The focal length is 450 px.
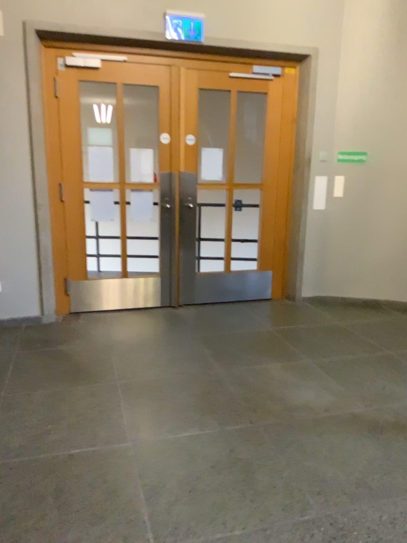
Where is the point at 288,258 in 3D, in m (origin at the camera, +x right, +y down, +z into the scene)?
(0.89, -0.07, 4.64)

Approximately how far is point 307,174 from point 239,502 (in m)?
3.26

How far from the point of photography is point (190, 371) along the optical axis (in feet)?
10.1

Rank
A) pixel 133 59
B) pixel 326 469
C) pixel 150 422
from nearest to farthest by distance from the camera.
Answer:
pixel 326 469
pixel 150 422
pixel 133 59

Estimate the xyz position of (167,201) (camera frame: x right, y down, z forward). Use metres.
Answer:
(-0.33, -0.61, 4.26)

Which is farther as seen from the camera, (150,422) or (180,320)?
(180,320)

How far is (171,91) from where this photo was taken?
406cm

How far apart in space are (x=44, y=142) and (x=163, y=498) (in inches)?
114

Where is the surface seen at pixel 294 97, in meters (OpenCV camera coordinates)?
(0.88, -1.61, 4.28)

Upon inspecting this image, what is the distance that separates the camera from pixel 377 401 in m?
2.71

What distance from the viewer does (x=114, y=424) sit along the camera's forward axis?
2430 mm

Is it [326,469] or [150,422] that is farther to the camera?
[150,422]

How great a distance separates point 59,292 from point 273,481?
2715 millimetres

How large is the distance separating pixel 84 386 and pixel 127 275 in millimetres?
1632

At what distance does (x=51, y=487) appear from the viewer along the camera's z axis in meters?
1.94

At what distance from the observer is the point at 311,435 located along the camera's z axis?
7.76ft

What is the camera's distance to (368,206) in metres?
4.49

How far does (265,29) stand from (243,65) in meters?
0.35

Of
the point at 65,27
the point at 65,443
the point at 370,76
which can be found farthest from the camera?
the point at 370,76

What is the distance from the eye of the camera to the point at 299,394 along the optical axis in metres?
2.79

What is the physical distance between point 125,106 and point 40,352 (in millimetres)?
2225

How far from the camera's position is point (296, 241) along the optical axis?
4.53 m
